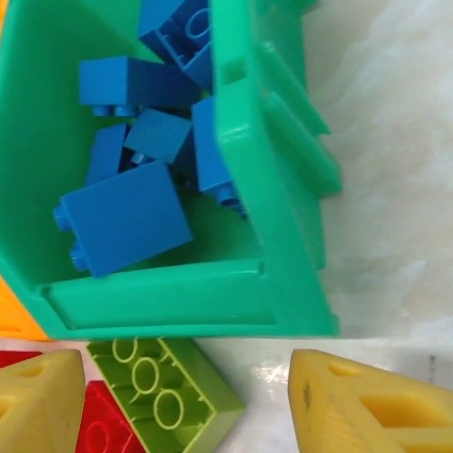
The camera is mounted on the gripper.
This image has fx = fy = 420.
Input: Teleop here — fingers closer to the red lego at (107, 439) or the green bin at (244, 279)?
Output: The green bin
